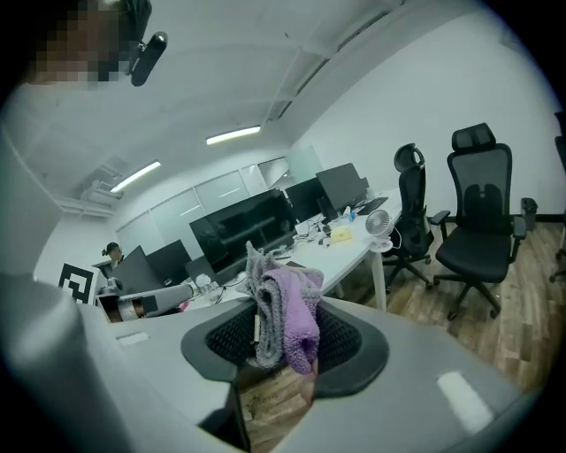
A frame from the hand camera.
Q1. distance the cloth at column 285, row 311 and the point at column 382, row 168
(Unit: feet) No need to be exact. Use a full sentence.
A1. The estimated distance from the point at column 382, row 168 to the cloth at column 285, row 311 is 9 ft.

